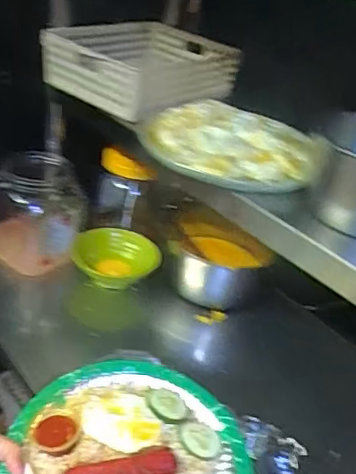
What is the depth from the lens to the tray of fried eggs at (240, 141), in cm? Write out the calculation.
Edges: (142, 123), (311, 180)
Actual size across the line of sight ≈ 23.5 cm
Apparent size = √((311 − 142)² + (180 − 123)²) = 178 px
Focal length ≈ 510 px
Distance = focal length × actual size / apparent size = 510 × 23.5 / 178 = 67.3 cm
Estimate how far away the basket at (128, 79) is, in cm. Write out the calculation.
Edges: (43, 79), (240, 65)
Actual size across the line of sight ≈ 30.4 cm
Apparent size = √((240 − 43)² + (79 − 65)²) = 197 px
Distance = focal length × actual size / apparent size = 510 × 30.4 / 197 = 78.7 cm
